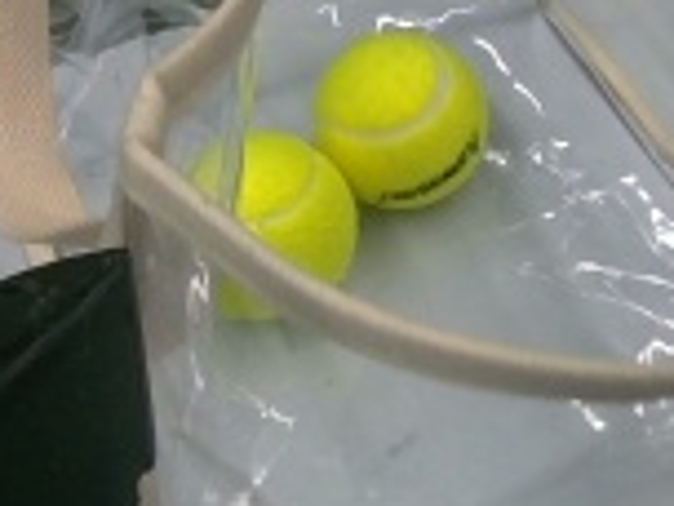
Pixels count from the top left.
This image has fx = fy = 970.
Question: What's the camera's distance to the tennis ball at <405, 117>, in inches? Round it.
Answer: 14 in

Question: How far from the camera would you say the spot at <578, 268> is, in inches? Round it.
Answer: 15 in

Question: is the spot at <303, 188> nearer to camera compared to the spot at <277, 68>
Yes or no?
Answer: Yes

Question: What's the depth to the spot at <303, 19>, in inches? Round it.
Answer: 18 in

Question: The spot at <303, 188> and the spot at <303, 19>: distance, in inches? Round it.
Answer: 6 in

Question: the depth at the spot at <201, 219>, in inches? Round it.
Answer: 6 in

